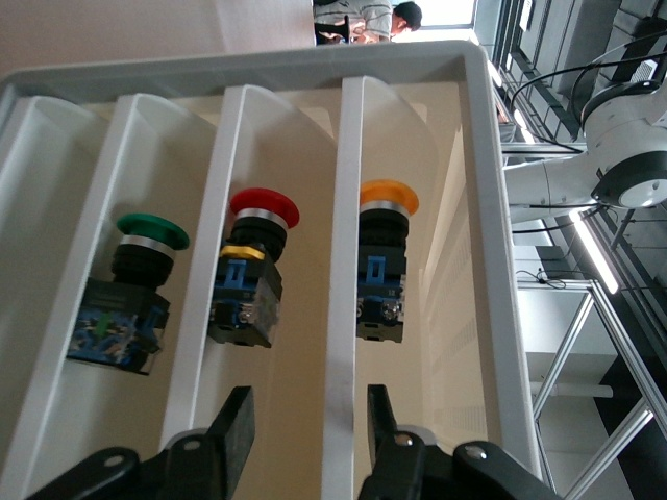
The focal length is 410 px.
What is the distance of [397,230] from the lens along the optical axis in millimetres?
207

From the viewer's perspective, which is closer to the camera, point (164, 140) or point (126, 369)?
point (126, 369)

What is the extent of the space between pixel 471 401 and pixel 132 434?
0.173 meters

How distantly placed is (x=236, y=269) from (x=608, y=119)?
60.7 centimetres

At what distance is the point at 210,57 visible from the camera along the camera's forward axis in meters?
0.231

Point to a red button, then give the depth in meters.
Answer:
(264,205), 0.215 meters

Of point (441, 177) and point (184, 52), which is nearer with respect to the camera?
point (441, 177)

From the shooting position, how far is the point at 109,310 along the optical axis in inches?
7.73

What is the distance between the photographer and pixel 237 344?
206 mm

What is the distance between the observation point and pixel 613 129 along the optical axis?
558mm

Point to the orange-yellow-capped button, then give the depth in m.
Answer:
[388, 197], 0.213 m

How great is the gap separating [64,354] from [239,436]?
0.105 metres

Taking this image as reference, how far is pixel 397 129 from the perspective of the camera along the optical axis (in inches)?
9.57

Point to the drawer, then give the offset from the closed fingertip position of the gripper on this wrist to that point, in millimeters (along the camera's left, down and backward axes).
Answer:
(459,207), offset (-72, -86, -39)

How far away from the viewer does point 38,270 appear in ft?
0.762

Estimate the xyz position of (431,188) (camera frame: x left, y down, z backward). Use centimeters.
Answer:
(-6.2, -4.3, -26.3)

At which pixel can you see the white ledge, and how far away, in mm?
[345, 313], 170 mm

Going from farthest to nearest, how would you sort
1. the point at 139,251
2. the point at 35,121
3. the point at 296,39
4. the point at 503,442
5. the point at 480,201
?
1. the point at 296,39
2. the point at 35,121
3. the point at 139,251
4. the point at 480,201
5. the point at 503,442

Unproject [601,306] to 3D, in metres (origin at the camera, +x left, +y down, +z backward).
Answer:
(-1.097, 0.216, -1.657)

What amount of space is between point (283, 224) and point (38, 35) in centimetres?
23.0

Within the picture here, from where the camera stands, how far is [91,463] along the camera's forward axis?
10.6 centimetres
